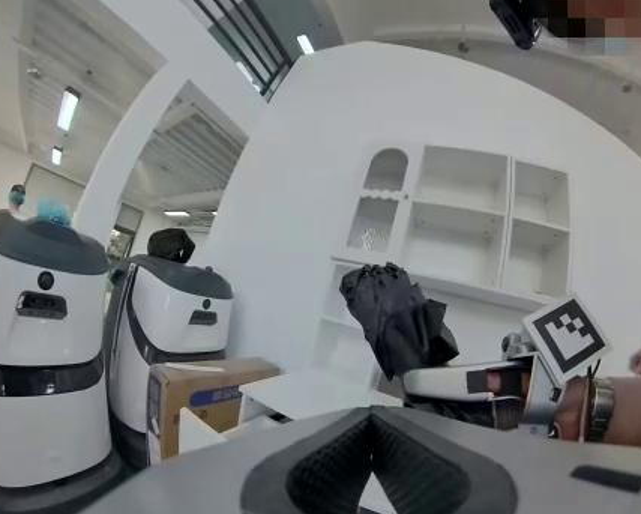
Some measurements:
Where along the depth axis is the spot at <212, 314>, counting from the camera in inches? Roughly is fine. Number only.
45
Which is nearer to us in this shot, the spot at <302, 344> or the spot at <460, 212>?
spot at <460, 212>
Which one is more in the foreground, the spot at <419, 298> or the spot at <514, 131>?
spot at <419, 298>
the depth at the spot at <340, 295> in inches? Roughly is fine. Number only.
41
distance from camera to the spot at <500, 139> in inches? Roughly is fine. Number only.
39
